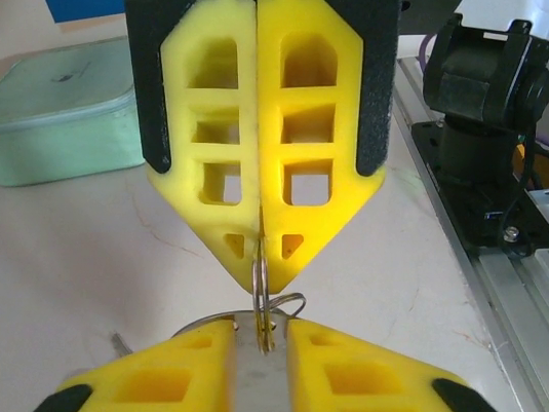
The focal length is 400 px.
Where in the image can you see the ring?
(260, 289)

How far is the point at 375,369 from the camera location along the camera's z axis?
7.3 cm

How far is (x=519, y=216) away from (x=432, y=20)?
0.287 metres

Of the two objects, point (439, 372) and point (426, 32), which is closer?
point (439, 372)

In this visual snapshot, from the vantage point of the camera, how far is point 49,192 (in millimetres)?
475

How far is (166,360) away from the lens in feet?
0.241

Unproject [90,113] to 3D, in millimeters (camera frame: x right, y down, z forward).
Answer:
(-205, -103, 435)

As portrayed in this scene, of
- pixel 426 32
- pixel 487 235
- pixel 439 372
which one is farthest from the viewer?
pixel 487 235

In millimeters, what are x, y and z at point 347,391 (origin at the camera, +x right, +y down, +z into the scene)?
(13, 34, 76)

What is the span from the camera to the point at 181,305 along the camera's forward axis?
1.082 ft

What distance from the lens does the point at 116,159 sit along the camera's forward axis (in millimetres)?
481

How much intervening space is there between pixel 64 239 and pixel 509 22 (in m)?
0.436

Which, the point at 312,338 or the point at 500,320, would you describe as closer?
the point at 312,338

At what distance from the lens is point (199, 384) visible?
0.218 feet

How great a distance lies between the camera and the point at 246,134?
0.080 m

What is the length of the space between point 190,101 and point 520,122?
1.002 ft

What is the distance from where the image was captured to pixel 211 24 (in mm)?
74

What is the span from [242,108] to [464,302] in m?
0.283
